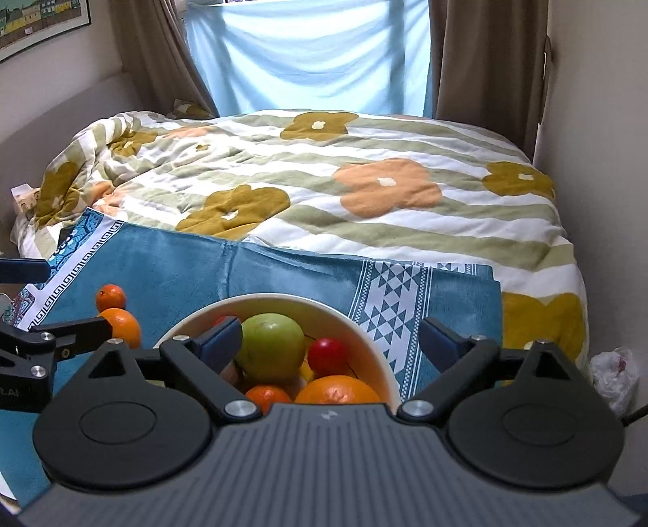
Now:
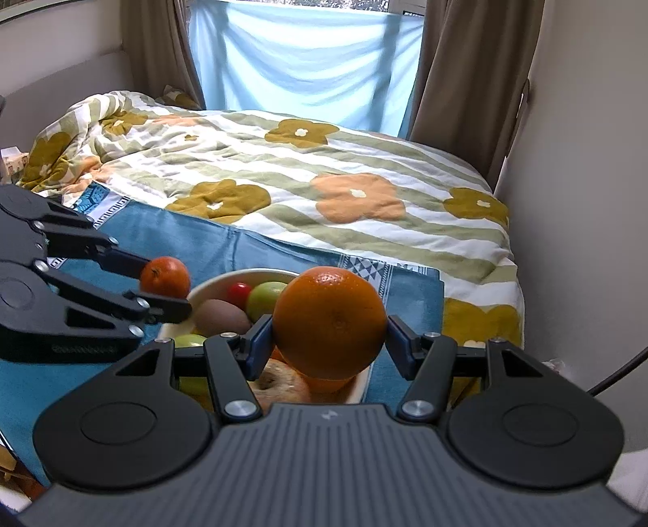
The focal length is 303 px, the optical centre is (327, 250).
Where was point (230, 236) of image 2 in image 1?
[226, 253]
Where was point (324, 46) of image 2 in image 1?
[329, 34]
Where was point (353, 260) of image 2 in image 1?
[380, 266]
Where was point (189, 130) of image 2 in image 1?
[200, 140]
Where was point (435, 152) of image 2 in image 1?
[465, 127]
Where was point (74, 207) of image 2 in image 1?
[70, 238]
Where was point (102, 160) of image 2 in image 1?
[115, 184]
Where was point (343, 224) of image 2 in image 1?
[373, 218]
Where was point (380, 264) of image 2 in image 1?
[414, 269]
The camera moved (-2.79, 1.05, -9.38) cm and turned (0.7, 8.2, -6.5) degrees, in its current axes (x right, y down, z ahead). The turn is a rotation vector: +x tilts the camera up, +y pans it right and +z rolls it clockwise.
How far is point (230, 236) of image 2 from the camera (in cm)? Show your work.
In image 1: (226, 253)
Lens distortion: small
With the camera's turn undone = (226, 253) rotated by (-0.7, -8.2, 6.5) degrees = (175, 242)
Disparity in x = 175 - 230 = -55 px
Pixels from centre = 175 - 327 = -152 px
Depth = (focal length * move right - pixels from centre * move ahead) / disparity = (303 * (-2.79) - (-152) * (-9.38)) / (-55) = (-845.37 - 1425.76) / (-55) = -2271.13 / (-55) = 41.3 cm
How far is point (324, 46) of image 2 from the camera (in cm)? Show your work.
In image 1: (329, 34)
Lens distortion: too large to triangulate
Depth by eye ≈ 128.4 cm
